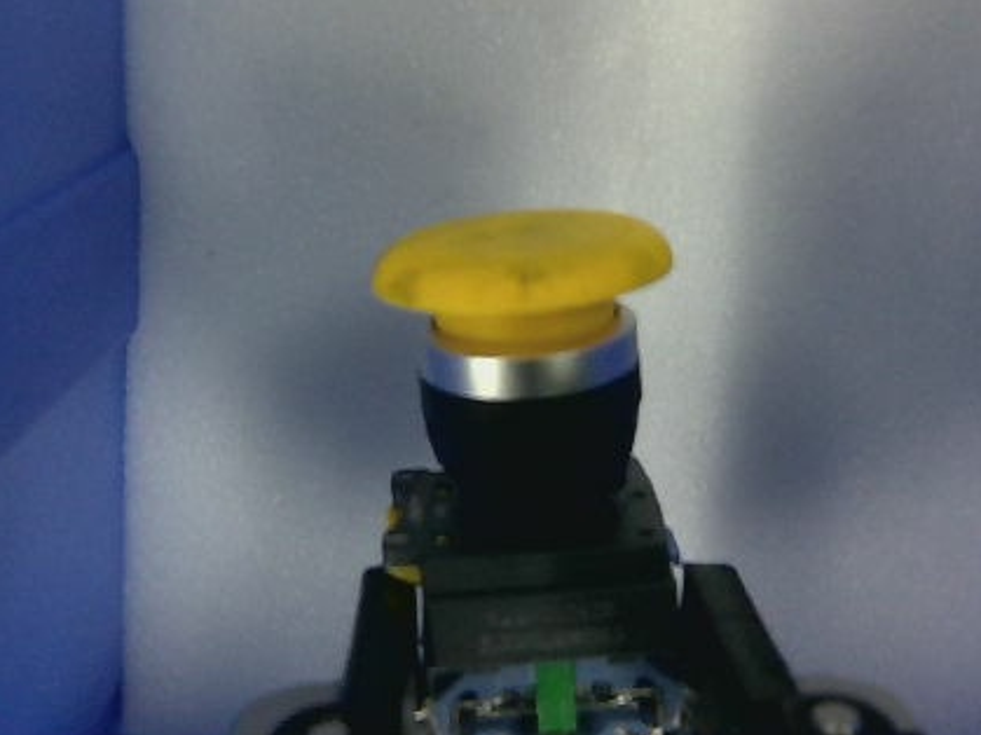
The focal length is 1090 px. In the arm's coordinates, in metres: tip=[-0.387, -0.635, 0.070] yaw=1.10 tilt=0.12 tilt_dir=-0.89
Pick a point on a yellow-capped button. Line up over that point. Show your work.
Yellow-capped button: at (513, 284)
Where the gripper would land: (548, 628)
Error right in the picture ≈ -0.004 m
Error up in the picture ≈ 0.056 m
Picture right, in the arm's axes = (cos(yaw), sin(yaw)) = (cos(1.10), sin(1.10)) = (0.454, 0.891)
Picture up, in the arm's axes = (-sin(yaw), cos(yaw)) = (-0.891, 0.454)
Move = error right * picture right + error up * picture up = -0.004 * (0.454, 0.891) + 0.056 * (-0.891, 0.454) = (-0.052, 0.022) m
Target = tip + move = (-0.387, -0.635) + (-0.052, 0.022) = (-0.439, -0.613) m
Length of the move = sqrt((-0.052)^2 + 0.022^2) = 0.056 m
Lined up before moving (within 0.02 m)? 0.056 >= 0.02, so no
